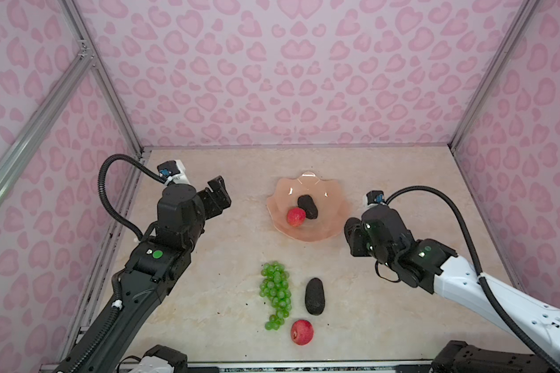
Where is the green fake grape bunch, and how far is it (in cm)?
(275, 287), 85.0 cm
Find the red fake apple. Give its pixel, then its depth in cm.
(302, 333), 77.7 cm
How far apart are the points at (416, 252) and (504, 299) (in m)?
0.140
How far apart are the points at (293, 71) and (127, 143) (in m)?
0.648
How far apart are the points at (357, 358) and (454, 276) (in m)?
0.394
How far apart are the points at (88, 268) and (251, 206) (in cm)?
51.4
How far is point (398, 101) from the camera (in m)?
1.120
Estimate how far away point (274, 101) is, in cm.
111.9
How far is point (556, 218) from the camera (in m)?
0.834
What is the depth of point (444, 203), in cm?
63.9
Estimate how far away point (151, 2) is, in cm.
87.8
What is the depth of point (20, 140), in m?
0.702
